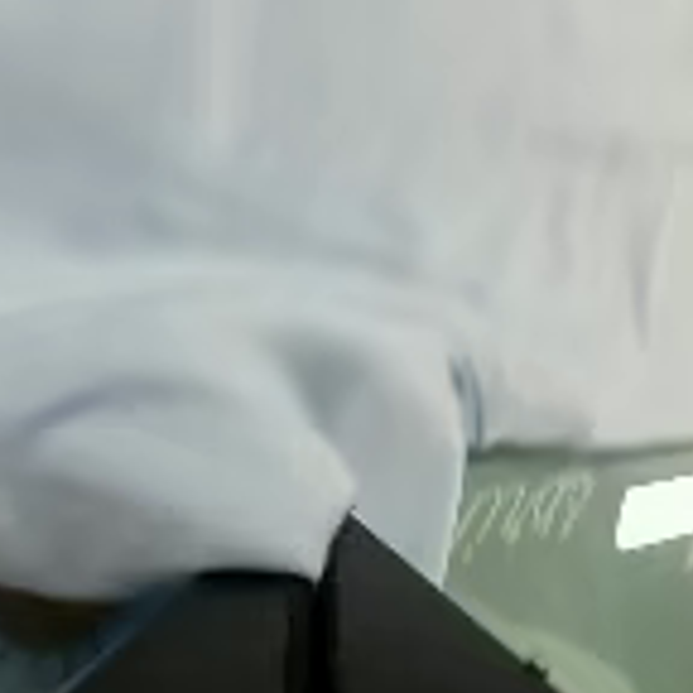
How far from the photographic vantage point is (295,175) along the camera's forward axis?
0.241m

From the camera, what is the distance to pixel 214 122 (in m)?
0.222

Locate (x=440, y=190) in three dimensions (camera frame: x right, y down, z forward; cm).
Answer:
(2.2, -3.7, 27.5)

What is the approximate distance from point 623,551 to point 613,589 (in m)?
0.014

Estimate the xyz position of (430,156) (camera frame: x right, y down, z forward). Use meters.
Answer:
(0.019, -0.044, 0.269)

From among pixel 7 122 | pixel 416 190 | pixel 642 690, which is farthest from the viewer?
pixel 642 690

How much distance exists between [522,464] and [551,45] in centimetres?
11.8

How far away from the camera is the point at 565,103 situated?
29.7 centimetres

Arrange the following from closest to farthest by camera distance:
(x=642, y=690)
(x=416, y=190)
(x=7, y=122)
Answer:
(x=7, y=122) → (x=416, y=190) → (x=642, y=690)

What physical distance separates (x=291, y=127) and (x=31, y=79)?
6.0 centimetres

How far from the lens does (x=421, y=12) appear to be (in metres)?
0.252

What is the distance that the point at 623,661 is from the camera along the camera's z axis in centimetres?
41.6

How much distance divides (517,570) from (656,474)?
7.5 cm

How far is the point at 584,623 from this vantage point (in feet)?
1.270

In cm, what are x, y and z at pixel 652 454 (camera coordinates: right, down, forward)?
(10.1, 3.6, 38.4)

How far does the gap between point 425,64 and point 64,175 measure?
0.306 feet

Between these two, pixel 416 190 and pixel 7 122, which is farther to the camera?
pixel 416 190

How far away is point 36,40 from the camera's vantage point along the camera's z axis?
0.192 meters

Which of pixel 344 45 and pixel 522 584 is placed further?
pixel 522 584

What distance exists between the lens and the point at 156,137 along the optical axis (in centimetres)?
21.4

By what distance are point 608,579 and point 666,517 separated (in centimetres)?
3.4

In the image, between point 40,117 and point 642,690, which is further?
point 642,690

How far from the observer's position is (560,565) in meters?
0.365
